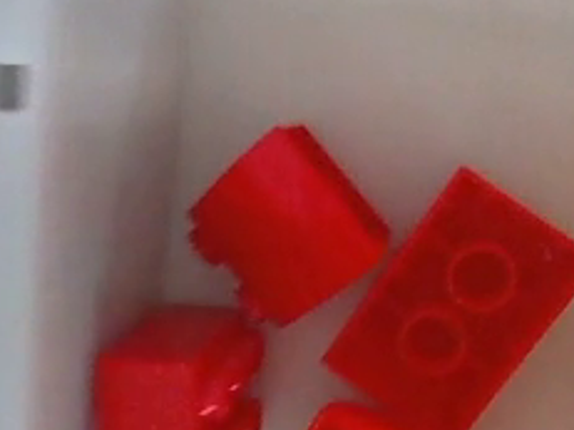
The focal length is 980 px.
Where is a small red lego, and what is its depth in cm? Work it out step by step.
Pixel: (483, 277)
Edges: (386, 407), (532, 212)
Span in pixels = √((532 − 386)² + (407 − 212)²) = 244 px
Real span ≈ 4.7 cm
Depth = focal length × real span ÷ span in pixels = 980 × 4.7 ÷ 244 = 18.9 cm
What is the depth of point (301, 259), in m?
0.190
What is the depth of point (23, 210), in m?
0.149
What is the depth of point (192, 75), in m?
0.211
